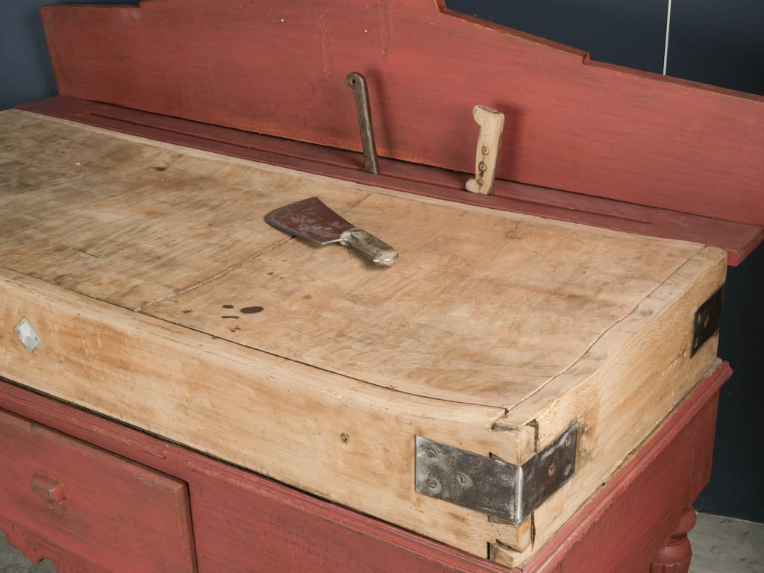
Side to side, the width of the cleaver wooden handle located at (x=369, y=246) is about 4 cm.
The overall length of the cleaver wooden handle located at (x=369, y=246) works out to 11 cm.
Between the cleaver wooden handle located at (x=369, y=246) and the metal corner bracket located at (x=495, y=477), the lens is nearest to the metal corner bracket.
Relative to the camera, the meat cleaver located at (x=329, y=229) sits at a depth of 277 cm.
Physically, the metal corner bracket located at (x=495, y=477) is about 24 cm in length.
